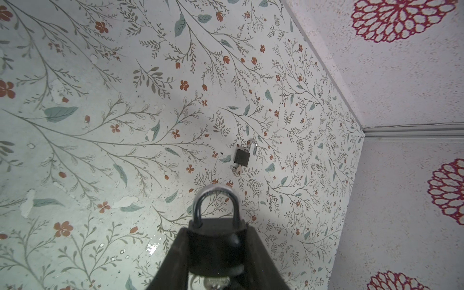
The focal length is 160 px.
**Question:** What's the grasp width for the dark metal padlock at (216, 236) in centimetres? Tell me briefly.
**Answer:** For the dark metal padlock at (216, 236), the width is 3.2 centimeters.

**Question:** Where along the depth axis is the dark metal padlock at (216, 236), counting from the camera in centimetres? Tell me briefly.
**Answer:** The dark metal padlock at (216, 236) has a depth from the camera of 8.3 centimeters.

